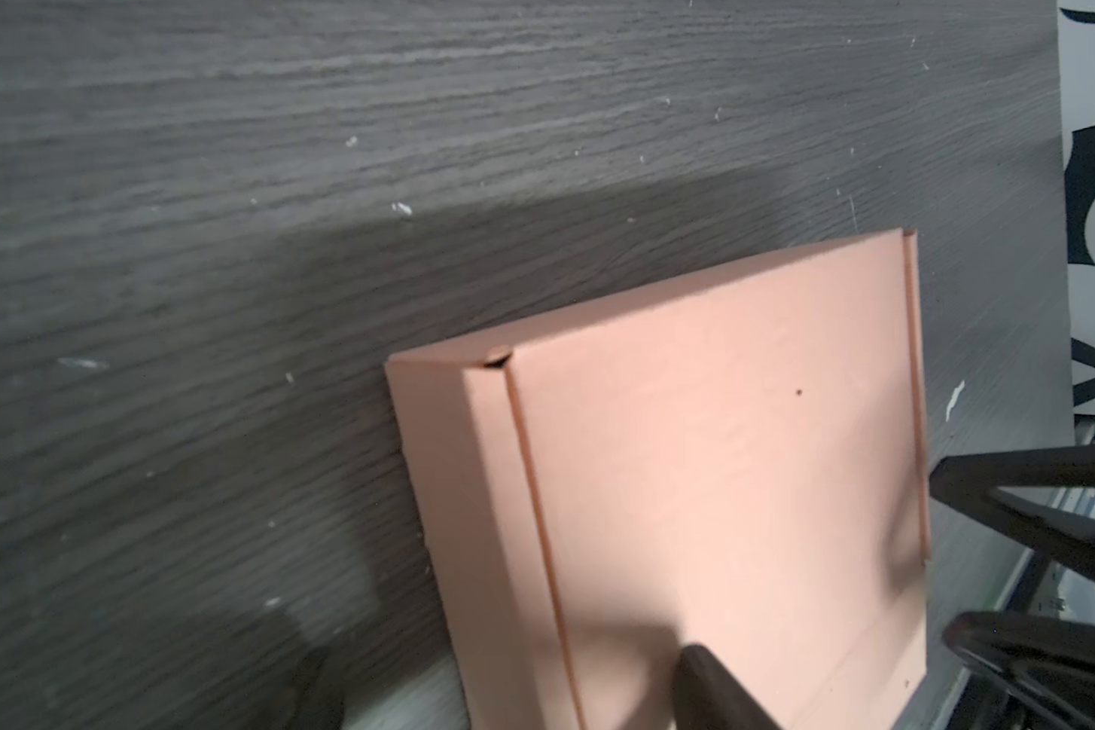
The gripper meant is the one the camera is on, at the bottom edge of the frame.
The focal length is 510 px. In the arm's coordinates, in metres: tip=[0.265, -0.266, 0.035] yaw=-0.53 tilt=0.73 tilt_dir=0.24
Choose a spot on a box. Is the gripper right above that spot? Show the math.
Box: pixel (667, 446)
Going straight down, the gripper lands at: (498, 682)
Error right in the picture ≈ 0.024 m
Error up in the picture ≈ 0.042 m
Picture right, in the arm's axes = (cos(yaw), sin(yaw)) = (cos(-0.53), sin(-0.53)) = (0.863, -0.506)
Picture up, in the arm's axes = (-sin(yaw), cos(yaw)) = (0.506, 0.863)
Move = error right · picture right + error up · picture up = 0.024 · (0.863, -0.506) + 0.042 · (0.506, 0.863) = (0.042, 0.024) m
Target = tip + move = (0.265, -0.266) + (0.042, 0.024) = (0.307, -0.242) m
Distance to move = √(0.042² + 0.024²) = 0.048 m
Lined up (within 0.02 m)? 0.048 ≥ 0.02, so no
